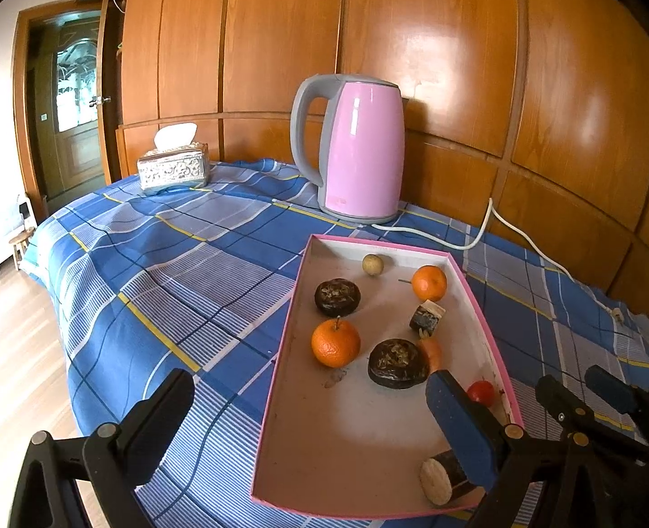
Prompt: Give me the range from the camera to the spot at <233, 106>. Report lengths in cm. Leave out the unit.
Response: 69.8

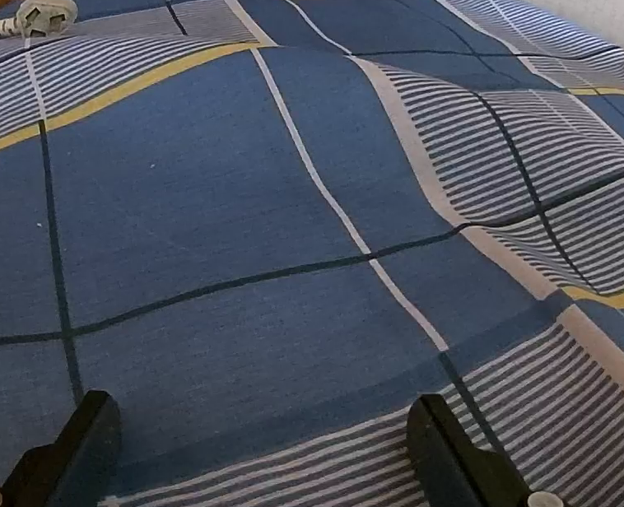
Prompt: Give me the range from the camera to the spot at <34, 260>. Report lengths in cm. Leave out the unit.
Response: 14.4

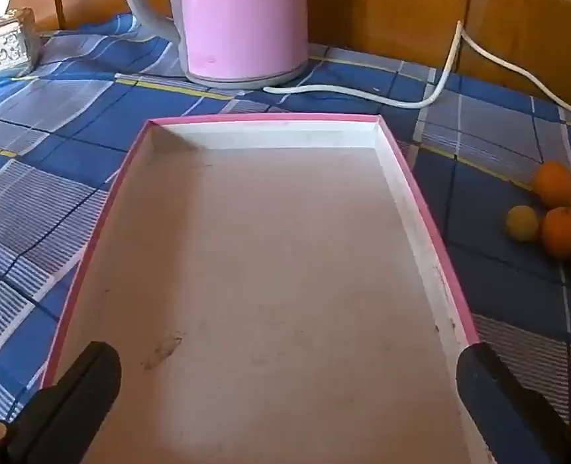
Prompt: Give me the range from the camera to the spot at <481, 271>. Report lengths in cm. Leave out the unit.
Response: 24.0

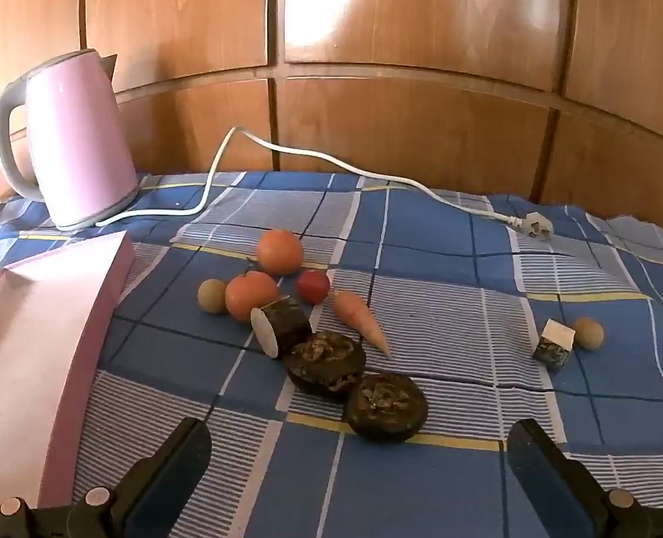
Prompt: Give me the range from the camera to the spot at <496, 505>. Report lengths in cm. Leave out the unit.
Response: 14.1

